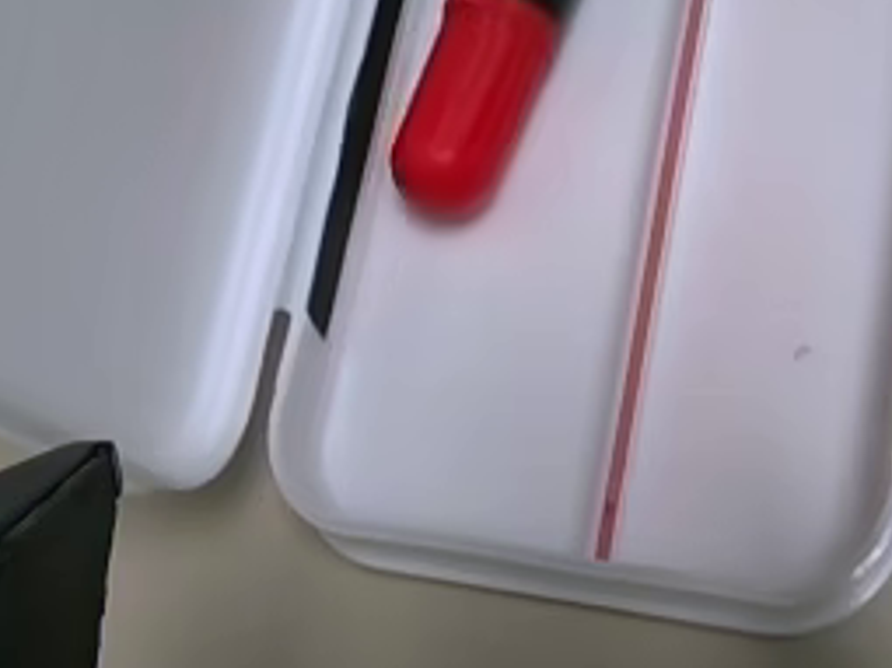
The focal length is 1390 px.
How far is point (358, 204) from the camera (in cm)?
20.8
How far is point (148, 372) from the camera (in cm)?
18.0
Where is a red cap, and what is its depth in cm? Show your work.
Location: (480, 82)
Endpoints: (420, 83), (522, 120)
Size in the image = sqrt((522 - 420)^2 + (120 - 83)^2) = 109 px
Real size ≈ 1.6 cm
Distance = focal length * real size / size in the image = 1390 * 1.6 / 109 = 20.4 cm
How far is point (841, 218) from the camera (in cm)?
19.3
